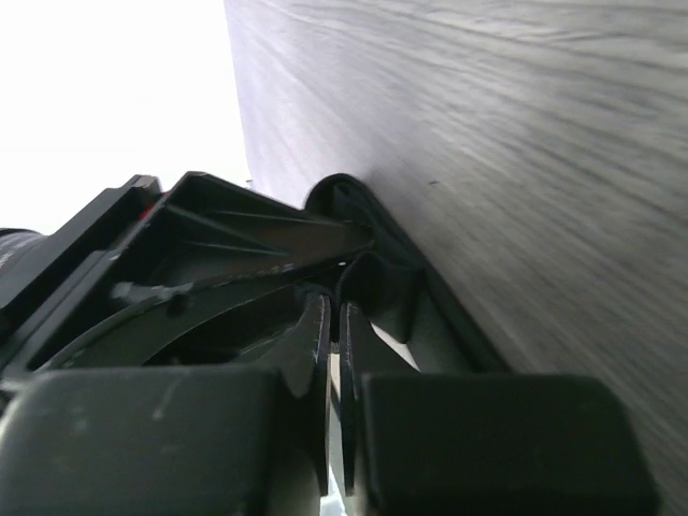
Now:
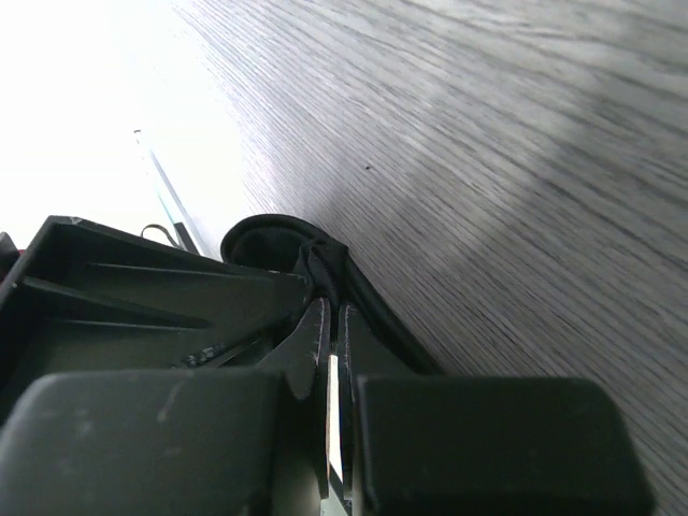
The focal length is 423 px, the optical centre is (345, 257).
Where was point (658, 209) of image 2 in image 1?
[684, 180]
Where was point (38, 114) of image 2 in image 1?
[172, 163]
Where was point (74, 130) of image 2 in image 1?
hidden
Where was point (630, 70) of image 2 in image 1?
[649, 55]
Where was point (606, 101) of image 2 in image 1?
[631, 87]
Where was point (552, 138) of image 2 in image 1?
[587, 128]
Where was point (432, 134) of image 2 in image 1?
[487, 143]
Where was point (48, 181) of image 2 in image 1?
hidden
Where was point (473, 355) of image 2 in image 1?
[523, 362]
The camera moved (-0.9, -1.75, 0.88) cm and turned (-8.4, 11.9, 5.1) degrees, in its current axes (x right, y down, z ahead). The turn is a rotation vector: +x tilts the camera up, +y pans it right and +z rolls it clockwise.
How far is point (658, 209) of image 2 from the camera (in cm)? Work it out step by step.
Same point in image 1: (684, 180)
Lens distortion: small
Without the rotation = (684, 180) rotated by (8.4, -11.9, -5.1) degrees = (559, 104)
Disparity in y = 104 − 209 = -105 px
Pixels from centre = 104 − 257 = -153 px
Depth = (focal length × move down − pixels from centre × move ahead) ÷ disparity = (423 × (-1.75) − (-153) × 0.88) ÷ (-105) = (-740.25 − (-134.64)) ÷ (-105) = -605.61 ÷ (-105) = 5.8 cm
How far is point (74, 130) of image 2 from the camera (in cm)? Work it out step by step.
Same point in image 1: hidden, so can't triangulate
Estimated depth ≈ 58.2 cm
